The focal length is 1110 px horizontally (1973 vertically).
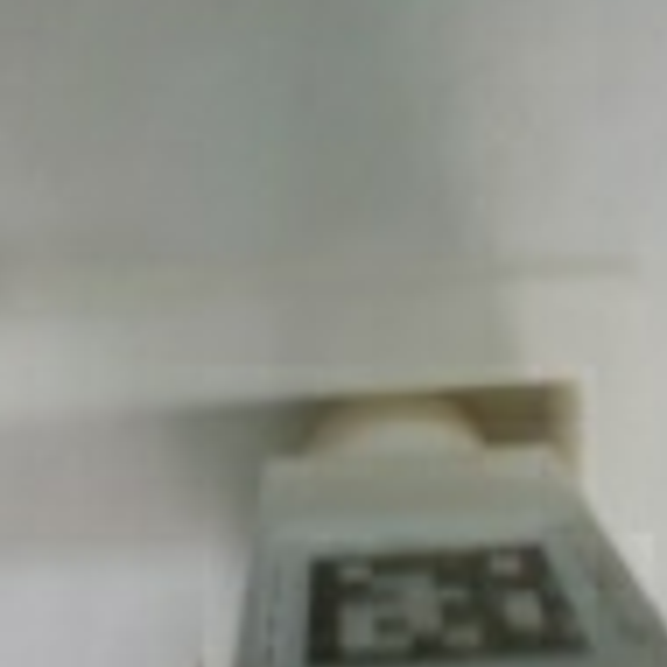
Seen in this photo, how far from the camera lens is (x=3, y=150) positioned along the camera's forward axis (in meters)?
0.137

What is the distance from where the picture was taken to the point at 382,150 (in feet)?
0.438

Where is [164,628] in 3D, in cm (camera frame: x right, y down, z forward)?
(-2.2, 2.2, 14.5)

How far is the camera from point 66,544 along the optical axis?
145 millimetres

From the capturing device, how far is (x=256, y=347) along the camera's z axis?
5.41 inches

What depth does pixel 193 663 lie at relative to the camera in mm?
145

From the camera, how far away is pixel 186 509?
0.471 ft

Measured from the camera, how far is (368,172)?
0.134 metres

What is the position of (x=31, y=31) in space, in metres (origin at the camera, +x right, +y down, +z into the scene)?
(-0.036, -0.020, 0.135)

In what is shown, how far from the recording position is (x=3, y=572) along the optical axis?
146 millimetres

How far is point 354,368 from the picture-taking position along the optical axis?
137 mm
